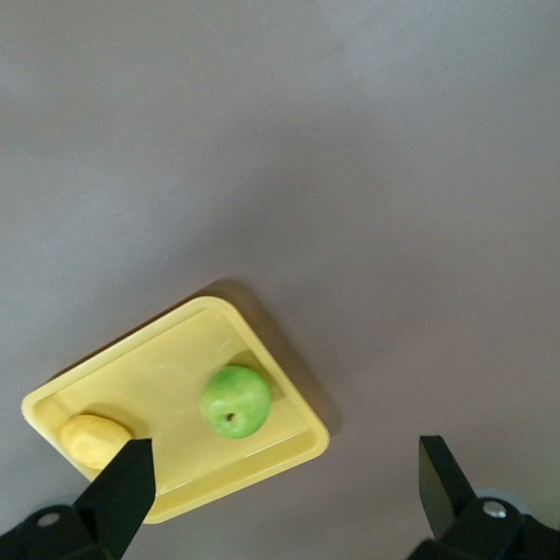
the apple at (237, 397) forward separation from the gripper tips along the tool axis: 32.7 centimetres
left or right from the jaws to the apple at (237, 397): Left
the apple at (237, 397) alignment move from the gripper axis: Left by 7.4 centimetres / down by 10.7 centimetres
